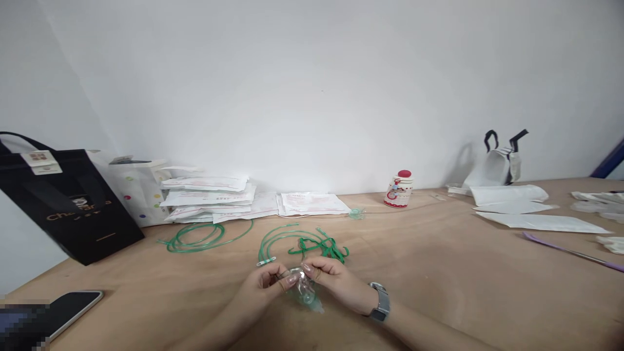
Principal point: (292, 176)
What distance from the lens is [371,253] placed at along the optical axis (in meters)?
0.374

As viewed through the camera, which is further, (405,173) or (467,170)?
(467,170)

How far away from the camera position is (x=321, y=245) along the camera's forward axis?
391 mm

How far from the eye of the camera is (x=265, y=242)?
15.91 inches

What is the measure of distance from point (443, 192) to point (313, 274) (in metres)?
0.839

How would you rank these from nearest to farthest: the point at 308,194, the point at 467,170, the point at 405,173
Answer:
1. the point at 405,173
2. the point at 308,194
3. the point at 467,170

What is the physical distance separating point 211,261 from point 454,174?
1079 mm

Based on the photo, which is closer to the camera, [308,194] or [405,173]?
[405,173]

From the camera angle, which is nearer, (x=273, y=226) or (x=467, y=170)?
(x=273, y=226)

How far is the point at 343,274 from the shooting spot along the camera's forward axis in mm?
219

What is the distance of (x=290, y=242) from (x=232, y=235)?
17.0cm

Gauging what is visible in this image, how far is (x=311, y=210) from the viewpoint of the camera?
0.549m

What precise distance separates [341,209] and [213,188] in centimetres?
44.7

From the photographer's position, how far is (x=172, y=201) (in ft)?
1.448

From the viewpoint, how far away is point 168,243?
41.5cm

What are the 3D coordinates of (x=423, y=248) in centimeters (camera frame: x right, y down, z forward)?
(32.9, 23.9, 38.5)

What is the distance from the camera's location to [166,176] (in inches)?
19.59

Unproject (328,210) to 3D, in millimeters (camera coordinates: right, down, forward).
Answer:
(131, 164, 553)

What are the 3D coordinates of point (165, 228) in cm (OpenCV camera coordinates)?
(-39.4, 21.5, 47.9)

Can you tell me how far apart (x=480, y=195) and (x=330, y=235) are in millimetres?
630

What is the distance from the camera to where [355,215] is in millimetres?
527

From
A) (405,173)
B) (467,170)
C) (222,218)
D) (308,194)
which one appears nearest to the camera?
(222,218)

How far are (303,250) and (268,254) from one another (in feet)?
0.281
